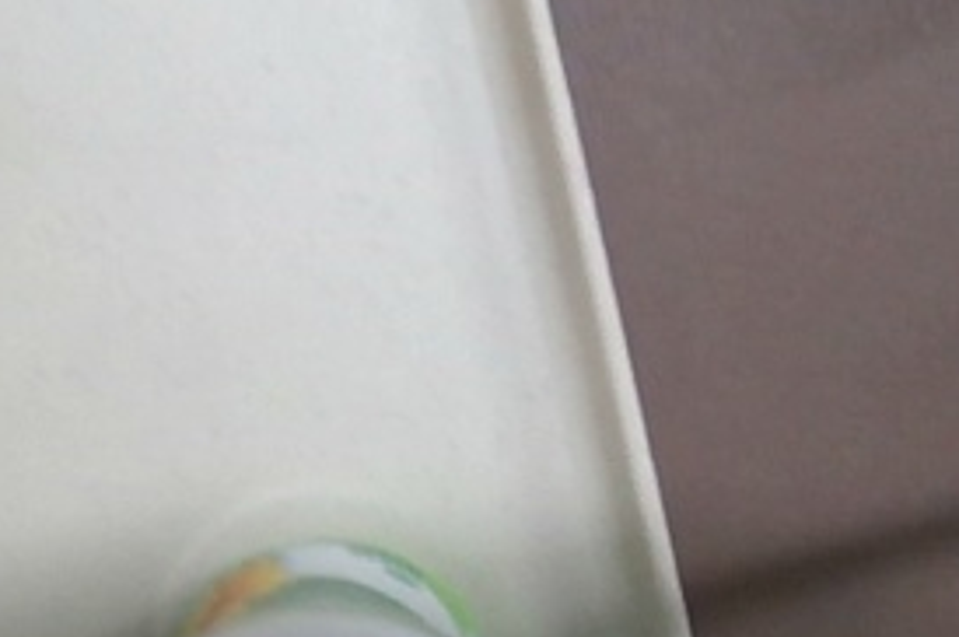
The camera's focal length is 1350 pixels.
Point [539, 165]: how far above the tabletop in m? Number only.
0.000
